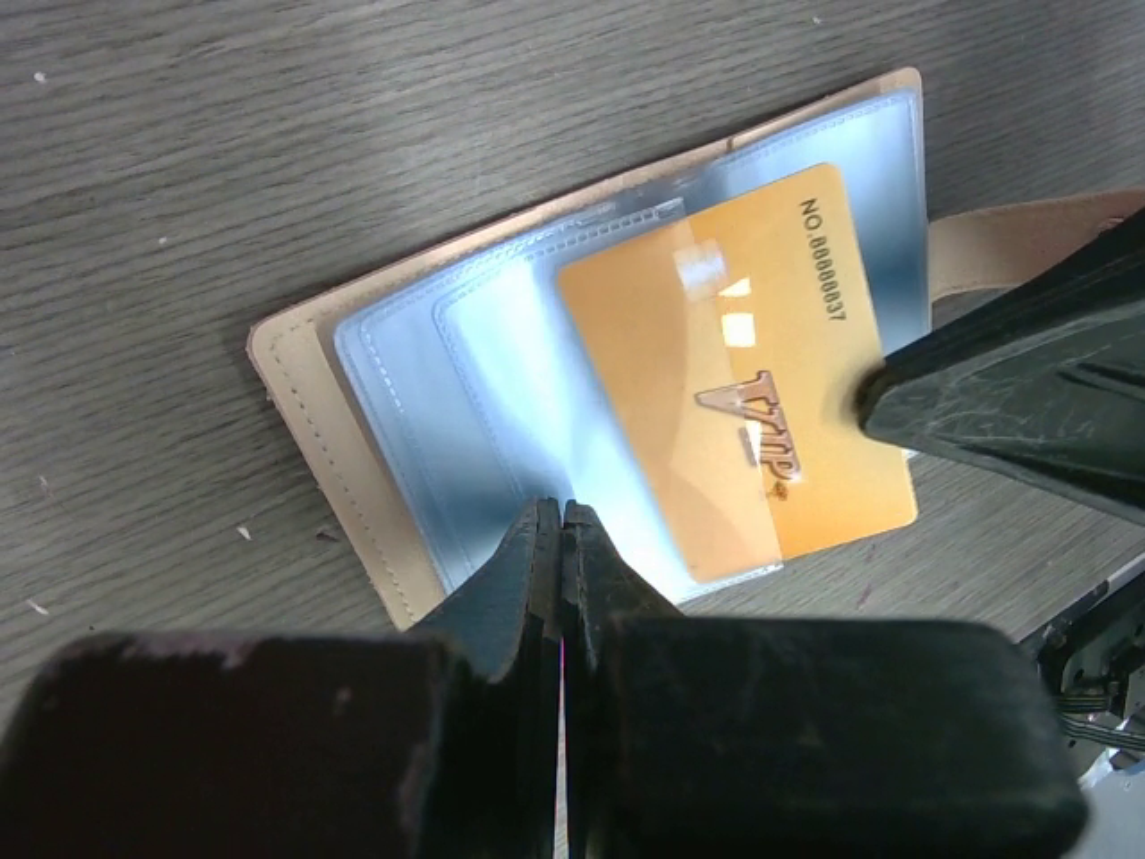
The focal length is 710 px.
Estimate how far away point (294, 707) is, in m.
0.031
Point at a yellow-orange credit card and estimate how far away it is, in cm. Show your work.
Position in the image: (725, 323)
Edge pixels: (627, 435), (877, 339)
Apparent span = √((877 - 627)² + (435 - 339)²) = 268 px
Physical span ≈ 5.2 cm
Distance = focal length · physical span / apparent span = 710 · 5.2 / 268 = 13.8 cm
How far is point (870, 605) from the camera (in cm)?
22.3
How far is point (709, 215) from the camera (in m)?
0.127
